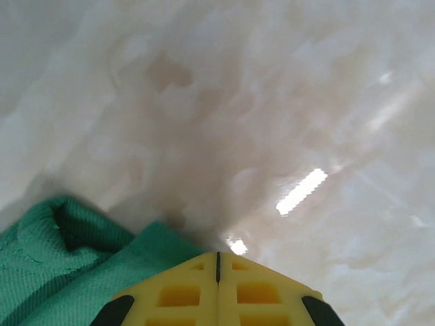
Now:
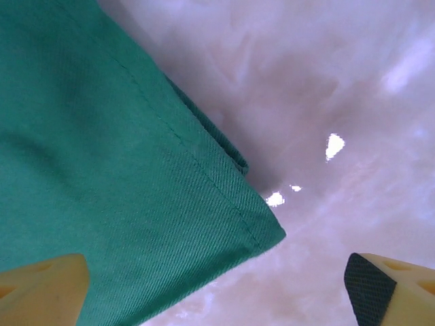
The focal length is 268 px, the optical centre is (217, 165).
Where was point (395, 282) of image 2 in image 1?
on the gripper
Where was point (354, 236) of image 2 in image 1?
out of view
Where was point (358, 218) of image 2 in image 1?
out of view
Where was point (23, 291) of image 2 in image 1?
on the gripper
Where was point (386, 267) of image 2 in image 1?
on the gripper
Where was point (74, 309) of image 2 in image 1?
on the gripper
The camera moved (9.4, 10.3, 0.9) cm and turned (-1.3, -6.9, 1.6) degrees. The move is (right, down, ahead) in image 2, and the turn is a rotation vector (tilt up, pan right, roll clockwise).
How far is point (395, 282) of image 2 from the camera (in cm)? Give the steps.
Match in image 1: it moves with the camera, so can't triangulate
Depth by eye ≈ 7.0 cm
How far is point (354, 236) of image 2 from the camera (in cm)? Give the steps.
Match in image 1: out of view, so can't triangulate
Depth by eye ≈ 13.5 cm
